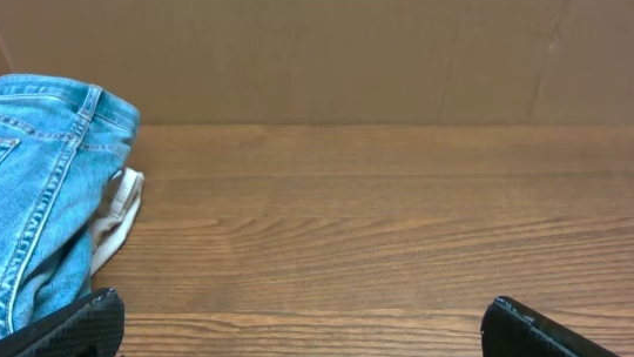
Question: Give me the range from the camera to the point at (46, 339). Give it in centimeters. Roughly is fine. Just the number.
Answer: 7

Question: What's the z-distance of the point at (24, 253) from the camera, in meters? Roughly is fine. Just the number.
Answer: 0.24

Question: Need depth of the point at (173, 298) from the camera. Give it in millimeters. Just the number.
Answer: 307

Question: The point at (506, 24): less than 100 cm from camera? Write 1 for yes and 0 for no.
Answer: 1

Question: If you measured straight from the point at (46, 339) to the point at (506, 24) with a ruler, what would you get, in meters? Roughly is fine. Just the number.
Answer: 0.63

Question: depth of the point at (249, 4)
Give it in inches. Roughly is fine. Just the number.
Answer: 21

